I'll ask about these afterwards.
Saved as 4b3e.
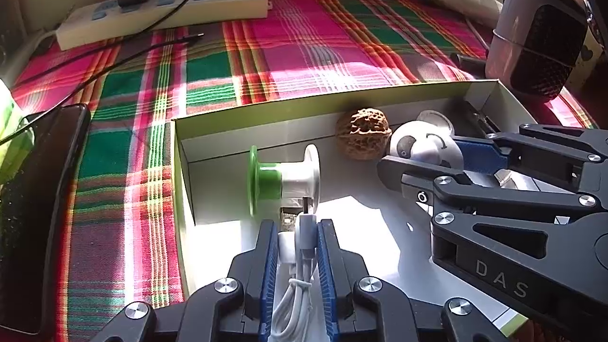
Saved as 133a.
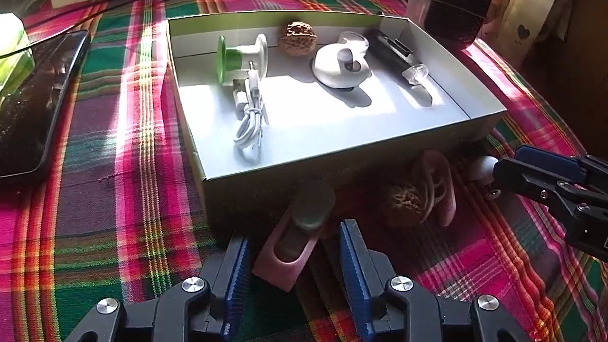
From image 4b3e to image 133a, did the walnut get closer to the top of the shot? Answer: yes
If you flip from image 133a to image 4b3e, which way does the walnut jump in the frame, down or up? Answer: down
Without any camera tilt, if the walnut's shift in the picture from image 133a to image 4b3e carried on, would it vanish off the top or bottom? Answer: bottom
